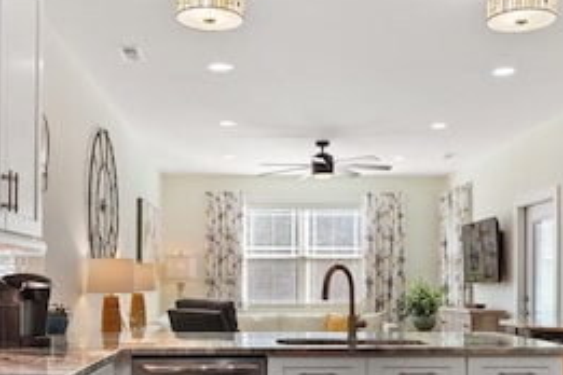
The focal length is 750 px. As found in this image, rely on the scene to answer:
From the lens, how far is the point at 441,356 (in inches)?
130

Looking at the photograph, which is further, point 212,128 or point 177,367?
point 212,128

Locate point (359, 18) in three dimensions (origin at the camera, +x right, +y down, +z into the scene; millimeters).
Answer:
(425, -912, 4285)

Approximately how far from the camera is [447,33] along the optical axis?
14.9 feet

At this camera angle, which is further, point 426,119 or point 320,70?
point 426,119

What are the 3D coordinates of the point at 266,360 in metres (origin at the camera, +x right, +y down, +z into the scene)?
(-0.07, 0.78, 3.30)

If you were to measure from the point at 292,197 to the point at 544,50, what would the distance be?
576 centimetres

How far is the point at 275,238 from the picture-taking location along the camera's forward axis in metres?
10.3

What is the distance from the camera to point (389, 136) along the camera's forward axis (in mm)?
7638

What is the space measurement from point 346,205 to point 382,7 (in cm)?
637

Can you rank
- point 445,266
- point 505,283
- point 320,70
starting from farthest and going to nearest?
point 445,266, point 505,283, point 320,70

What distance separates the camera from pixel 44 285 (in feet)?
11.2

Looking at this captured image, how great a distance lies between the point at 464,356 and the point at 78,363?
172 centimetres

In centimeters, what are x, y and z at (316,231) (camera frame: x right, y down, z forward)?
(47, 63, 1035)

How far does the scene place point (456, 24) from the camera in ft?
14.4

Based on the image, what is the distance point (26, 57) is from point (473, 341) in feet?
7.80

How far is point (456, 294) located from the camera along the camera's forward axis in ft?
30.6

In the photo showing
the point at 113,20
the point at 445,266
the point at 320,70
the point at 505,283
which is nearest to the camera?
the point at 113,20

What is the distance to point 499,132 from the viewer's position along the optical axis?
24.3ft

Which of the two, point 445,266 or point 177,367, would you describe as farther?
point 445,266

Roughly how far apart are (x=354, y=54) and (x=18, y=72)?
263 cm

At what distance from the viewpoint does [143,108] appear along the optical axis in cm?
644

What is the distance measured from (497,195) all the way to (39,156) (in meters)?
6.13
